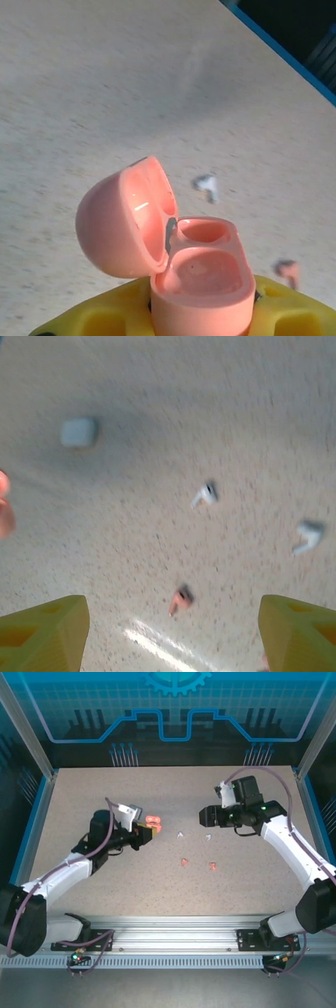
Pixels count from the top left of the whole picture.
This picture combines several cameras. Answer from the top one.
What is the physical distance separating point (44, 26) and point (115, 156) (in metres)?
0.222

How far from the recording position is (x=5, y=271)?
9.79 inches

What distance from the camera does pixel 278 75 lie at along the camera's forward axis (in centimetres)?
62.3

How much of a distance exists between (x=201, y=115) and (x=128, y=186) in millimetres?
392

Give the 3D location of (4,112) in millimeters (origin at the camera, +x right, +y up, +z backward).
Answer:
(-158, 54, -338)

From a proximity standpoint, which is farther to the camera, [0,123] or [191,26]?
[191,26]

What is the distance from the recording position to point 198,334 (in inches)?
2.40

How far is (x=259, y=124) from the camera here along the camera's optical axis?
494 millimetres

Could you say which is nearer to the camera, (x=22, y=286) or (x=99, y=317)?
(x=99, y=317)

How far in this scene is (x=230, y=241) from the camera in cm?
8.7

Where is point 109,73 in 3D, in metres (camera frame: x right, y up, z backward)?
(-0.075, 0.120, -0.437)

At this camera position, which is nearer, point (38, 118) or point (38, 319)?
point (38, 319)

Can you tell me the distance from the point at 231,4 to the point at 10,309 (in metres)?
0.776

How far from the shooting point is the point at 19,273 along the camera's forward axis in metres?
0.251

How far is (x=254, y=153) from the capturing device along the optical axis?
44.5 centimetres

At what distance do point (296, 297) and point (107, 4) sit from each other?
22.43 inches

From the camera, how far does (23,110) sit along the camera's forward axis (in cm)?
34.8
